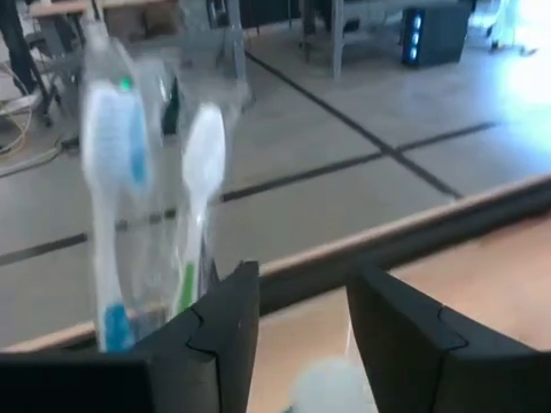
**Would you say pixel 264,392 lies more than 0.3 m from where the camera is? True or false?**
False.

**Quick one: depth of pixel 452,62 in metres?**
3.5

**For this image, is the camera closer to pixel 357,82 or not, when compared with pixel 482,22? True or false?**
True.

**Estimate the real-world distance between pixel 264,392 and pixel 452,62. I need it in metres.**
4.0

